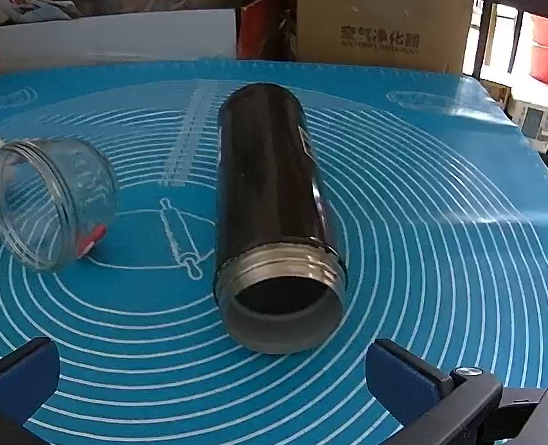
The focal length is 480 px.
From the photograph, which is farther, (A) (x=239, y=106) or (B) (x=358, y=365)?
(A) (x=239, y=106)

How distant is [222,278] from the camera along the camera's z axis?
218 millimetres

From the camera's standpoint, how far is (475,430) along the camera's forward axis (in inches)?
3.12

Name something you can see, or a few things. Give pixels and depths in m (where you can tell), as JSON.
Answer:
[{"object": "black flask", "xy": [272, 212], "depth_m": 0.232}, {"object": "clear glass jar", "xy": [54, 202]}]

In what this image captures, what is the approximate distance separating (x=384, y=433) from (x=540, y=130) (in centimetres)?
65.3

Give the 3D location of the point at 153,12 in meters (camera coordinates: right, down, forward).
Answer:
(-0.143, -0.260, 0.539)

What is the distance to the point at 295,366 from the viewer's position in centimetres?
23.4

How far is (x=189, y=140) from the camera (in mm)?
415

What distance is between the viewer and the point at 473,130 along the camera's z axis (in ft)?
1.49

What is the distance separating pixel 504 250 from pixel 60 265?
0.29 m

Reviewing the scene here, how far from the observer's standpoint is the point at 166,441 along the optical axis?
0.20 metres

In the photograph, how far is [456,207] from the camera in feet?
1.14

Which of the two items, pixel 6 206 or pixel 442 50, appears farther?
pixel 442 50

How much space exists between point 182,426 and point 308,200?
0.413 feet

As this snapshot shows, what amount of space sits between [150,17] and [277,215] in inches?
16.81

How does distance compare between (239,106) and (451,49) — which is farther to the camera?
(451,49)

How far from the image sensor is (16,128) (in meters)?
0.44

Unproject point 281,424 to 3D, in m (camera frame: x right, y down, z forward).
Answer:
(0.005, 0.093, 0.207)
